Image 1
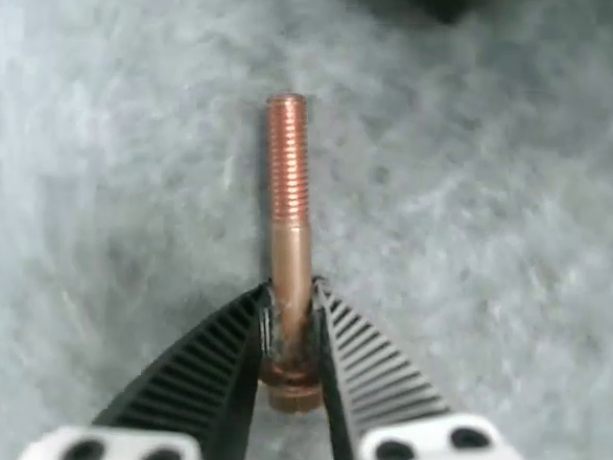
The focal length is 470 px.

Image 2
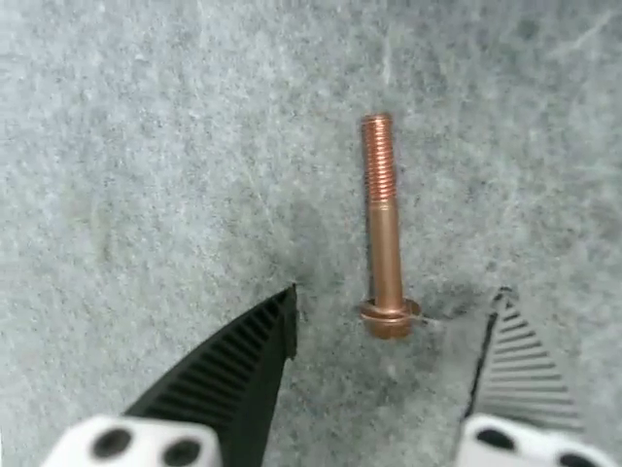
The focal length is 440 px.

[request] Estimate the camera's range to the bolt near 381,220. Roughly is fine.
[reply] 15 cm
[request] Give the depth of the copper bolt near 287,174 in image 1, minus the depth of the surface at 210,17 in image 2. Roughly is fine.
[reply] -6 cm
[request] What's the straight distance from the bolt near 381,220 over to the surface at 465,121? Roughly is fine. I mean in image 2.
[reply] 4 cm
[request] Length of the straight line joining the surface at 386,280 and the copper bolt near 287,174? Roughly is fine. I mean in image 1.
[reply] 4 cm
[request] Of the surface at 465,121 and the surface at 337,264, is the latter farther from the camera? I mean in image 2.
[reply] Yep
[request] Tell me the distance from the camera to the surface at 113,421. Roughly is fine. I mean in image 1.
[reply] 8 cm
